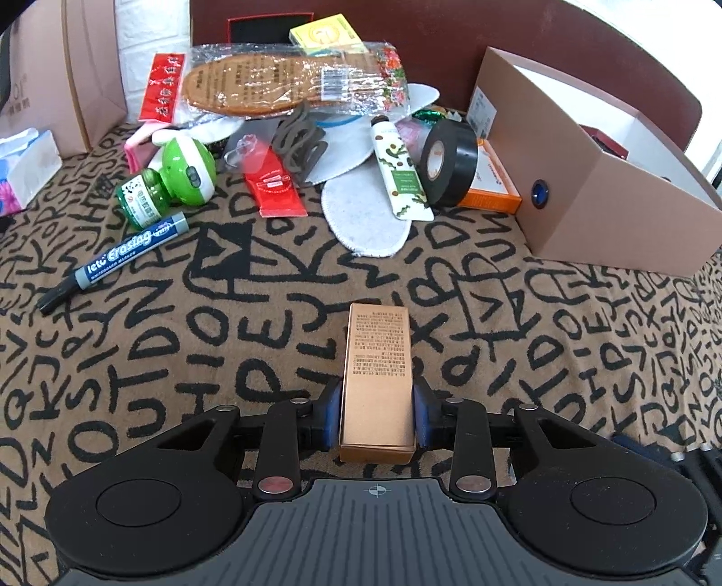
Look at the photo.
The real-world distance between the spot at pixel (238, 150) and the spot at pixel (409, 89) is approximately 21.3cm.
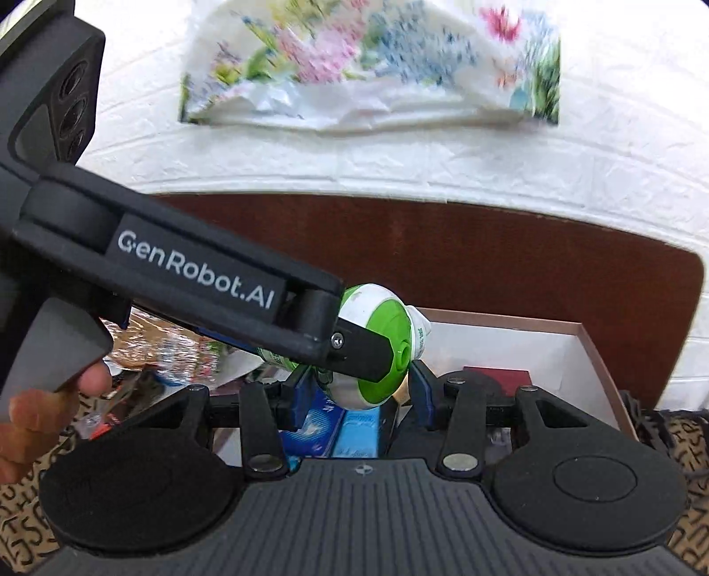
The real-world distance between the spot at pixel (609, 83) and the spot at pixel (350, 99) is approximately 30.7cm.
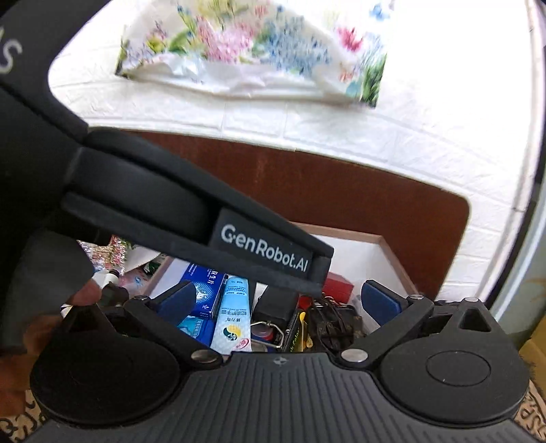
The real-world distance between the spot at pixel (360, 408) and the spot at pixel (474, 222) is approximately 59.5cm.
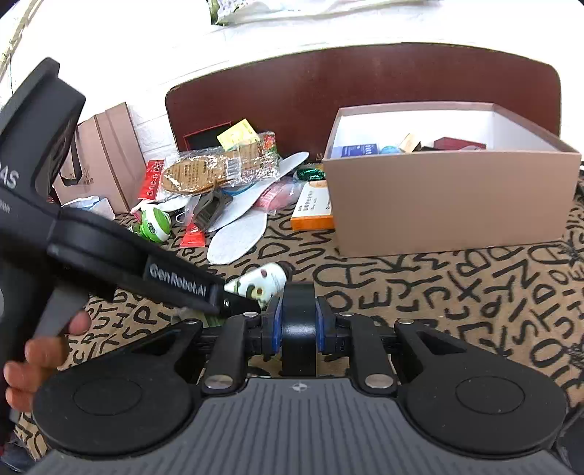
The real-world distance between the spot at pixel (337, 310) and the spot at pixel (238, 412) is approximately 19.9cm.
